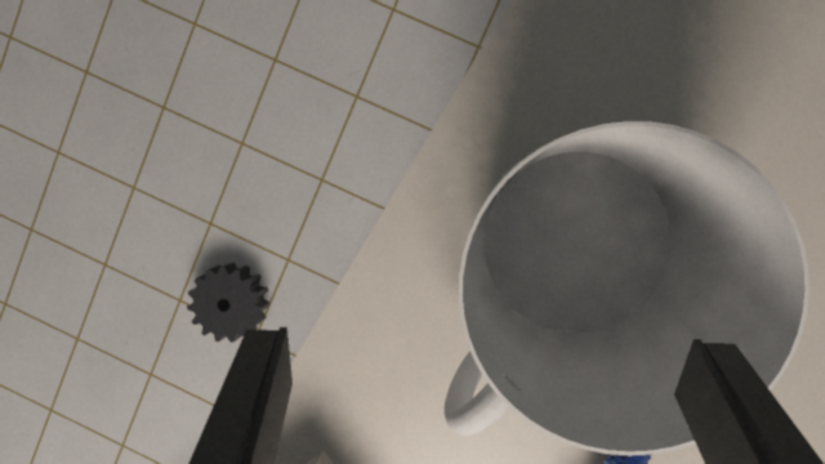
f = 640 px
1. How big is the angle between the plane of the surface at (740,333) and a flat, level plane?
88 degrees
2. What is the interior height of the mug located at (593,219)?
10.4 cm
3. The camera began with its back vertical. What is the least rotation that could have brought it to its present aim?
81 degrees
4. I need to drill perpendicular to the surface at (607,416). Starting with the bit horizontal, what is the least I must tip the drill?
2 degrees
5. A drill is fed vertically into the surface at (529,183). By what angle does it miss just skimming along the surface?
90 degrees
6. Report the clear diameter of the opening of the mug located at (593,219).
9.1 cm
